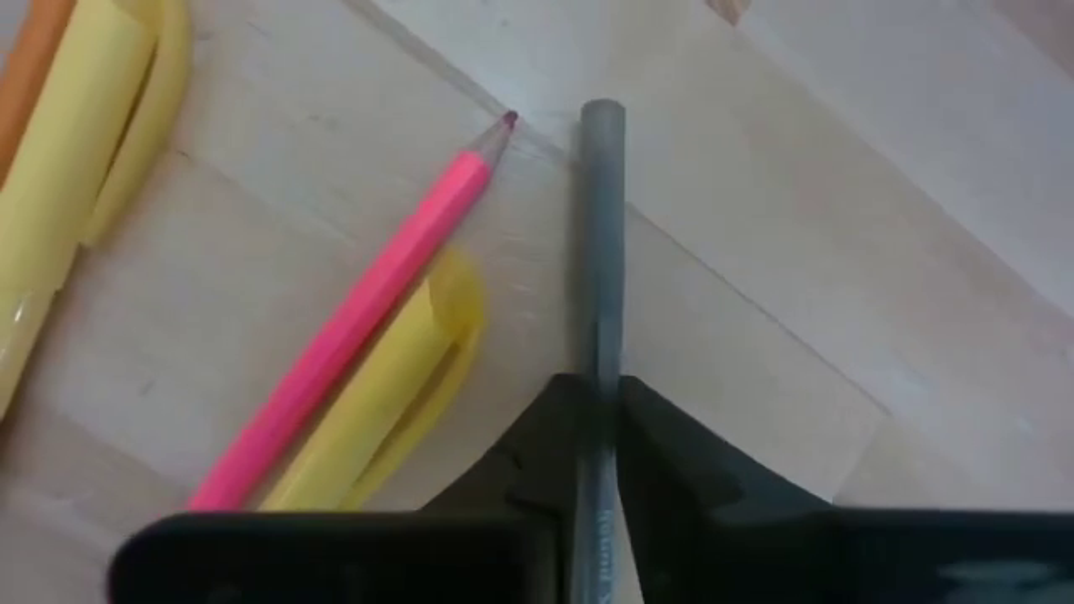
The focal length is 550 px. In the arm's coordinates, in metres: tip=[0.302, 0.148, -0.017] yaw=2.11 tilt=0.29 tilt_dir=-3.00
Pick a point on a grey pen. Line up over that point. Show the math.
Grey pen: at (599, 252)
Where the gripper would land: (590, 398)
Error right in the image ≈ 0.001 m
Error up in the image ≈ 0.029 m
Image right, in the arm's axes = (cos(yaw), sin(yaw)) = (cos(2.11), sin(2.11)) = (-0.513, 0.858)
Image up, in the arm's axes = (-sin(yaw), cos(yaw)) = (-0.858, -0.513)
Move = error right × image right + error up × image up = 0.001 × (-0.513, 0.858) + 0.029 × (-0.858, -0.513) = (-0.025, -0.014) m
New position = tip + move = (0.302, 0.148) + (-0.025, -0.014) = (0.277, 0.134) m
Length of the move = √((-0.025)² + (-0.014)²) = 0.029 m
Lined up before the move (within 0.02 m)? 0.029 ≥ 0.02, so no
